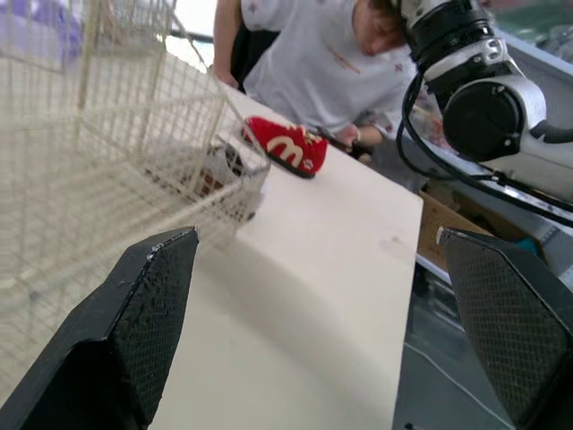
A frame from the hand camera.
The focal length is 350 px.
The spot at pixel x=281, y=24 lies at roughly 0.94 metres from the camera.
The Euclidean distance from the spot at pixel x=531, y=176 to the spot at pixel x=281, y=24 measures 0.84 metres.
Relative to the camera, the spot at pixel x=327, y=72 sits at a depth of 0.92 metres.
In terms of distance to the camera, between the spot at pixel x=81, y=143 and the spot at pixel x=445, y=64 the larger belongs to the spot at pixel x=81, y=143.
